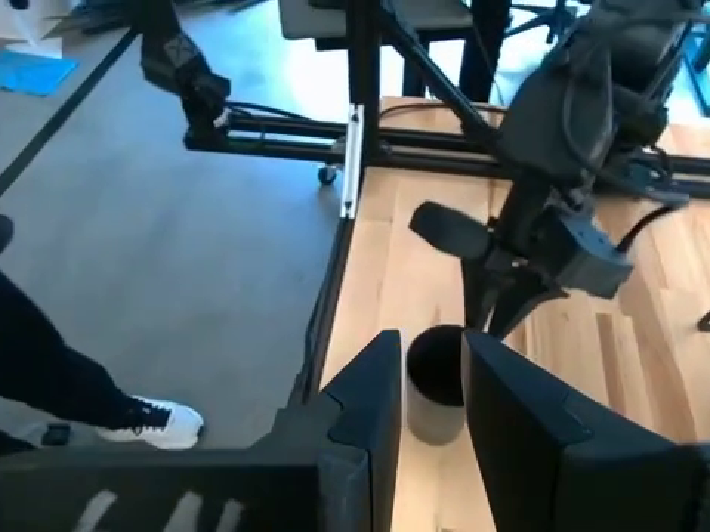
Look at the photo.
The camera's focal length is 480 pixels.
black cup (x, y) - <434, 367>
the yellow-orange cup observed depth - not in frame
